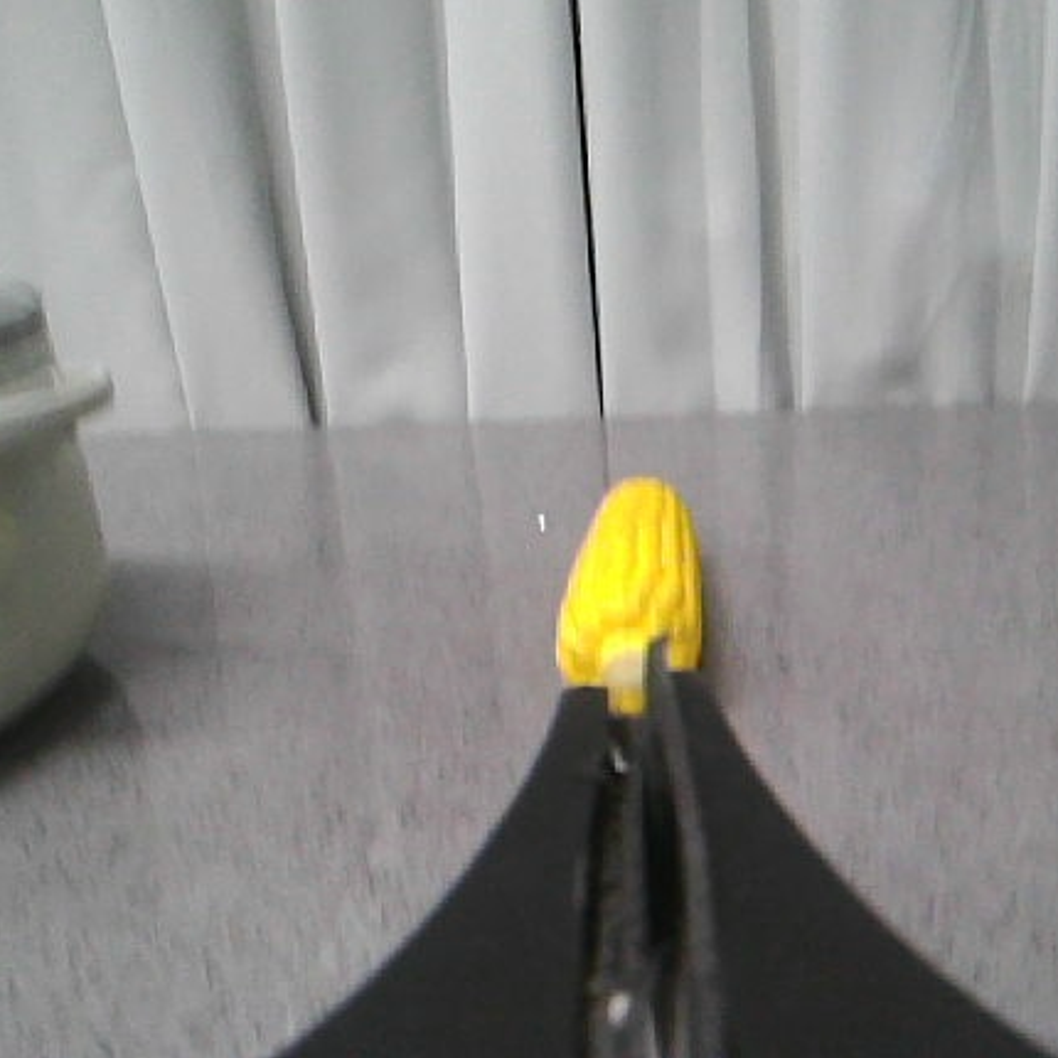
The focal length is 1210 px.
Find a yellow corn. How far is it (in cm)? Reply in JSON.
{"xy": [631, 599], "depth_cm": 40.3}
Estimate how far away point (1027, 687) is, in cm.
41.7
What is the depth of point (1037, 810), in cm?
34.9
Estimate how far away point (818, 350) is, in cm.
77.0
